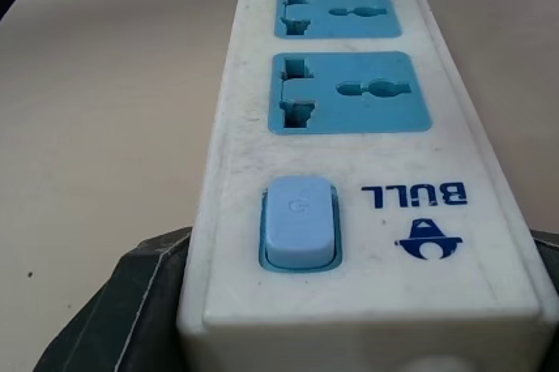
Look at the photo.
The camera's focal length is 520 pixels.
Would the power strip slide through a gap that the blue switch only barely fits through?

no

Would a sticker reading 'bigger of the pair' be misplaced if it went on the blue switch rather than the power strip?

yes

